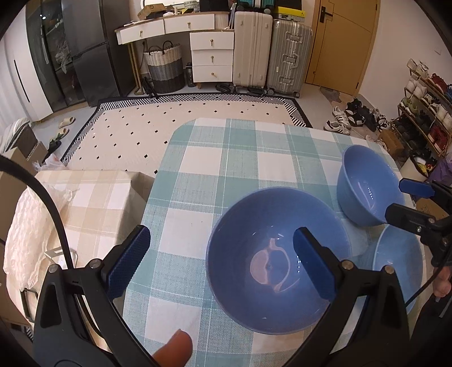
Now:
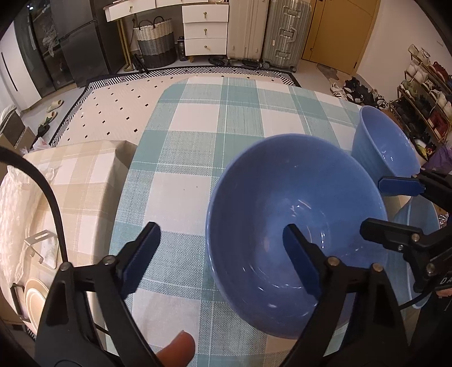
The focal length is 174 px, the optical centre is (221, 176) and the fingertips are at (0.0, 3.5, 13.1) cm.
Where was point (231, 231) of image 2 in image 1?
[224, 258]
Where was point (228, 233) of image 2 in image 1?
[222, 259]
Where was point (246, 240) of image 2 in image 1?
[236, 264]
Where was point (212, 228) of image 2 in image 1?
[210, 254]
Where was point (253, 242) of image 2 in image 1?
[243, 266]
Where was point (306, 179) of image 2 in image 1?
[287, 220]
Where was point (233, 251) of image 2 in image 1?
[226, 272]
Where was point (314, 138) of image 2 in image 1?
[296, 190]
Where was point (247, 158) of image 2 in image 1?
[241, 204]
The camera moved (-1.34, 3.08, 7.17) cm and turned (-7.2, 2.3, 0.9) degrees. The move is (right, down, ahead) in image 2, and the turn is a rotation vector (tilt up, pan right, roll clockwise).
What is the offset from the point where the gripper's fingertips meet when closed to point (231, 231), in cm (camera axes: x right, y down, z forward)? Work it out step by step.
Same point in image 1: (224, 258)
Lens distortion: small
Without the rotation = (224, 258) rotated by (7.2, -2.3, -0.9) degrees = (218, 233)
Disparity in x = 218 - 231 = -13 px
Pixels from centre = 218 - 221 = -3 px
Depth = (focal length * move right - pixels from centre * move ahead) / disparity = (174 * (-1.34) - (-3) * 7.17) / (-13) = (-233.16 - (-21.51)) / (-13) = -211.65 / (-13) = 16.3 cm
Right of the camera ≈ 0.9 cm
Down from the camera ≈ 5.3 cm
Offset = (right, down, depth) - fingertips = (0.9, 5.3, 16.3) - (0.0, 3.5, 13.1) = (0.9, 1.8, 3.2) cm
Would the fingertips close on that exact spot? no
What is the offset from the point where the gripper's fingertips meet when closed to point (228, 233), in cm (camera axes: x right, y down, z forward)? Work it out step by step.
Same point in image 1: (222, 259)
Lens distortion: small
Without the rotation = (222, 259) rotated by (7.2, -2.3, -0.9) degrees = (216, 234)
Disparity in x = 216 - 228 = -12 px
Pixels from centre = 216 - 221 = -5 px
Depth = (focal length * move right - pixels from centre * move ahead) / disparity = (174 * (-1.34) - (-5) * 7.17) / (-12) = (-233.16 - (-35.85)) / (-12) = -197.31 / (-12) = 16.4 cm
Right of the camera ≈ 0.7 cm
Down from the camera ≈ 5.6 cm
Offset = (right, down, depth) - fingertips = (0.7, 5.6, 16.4) - (0.0, 3.5, 13.1) = (0.7, 2.1, 3.3) cm
Would the fingertips close on that exact spot? no
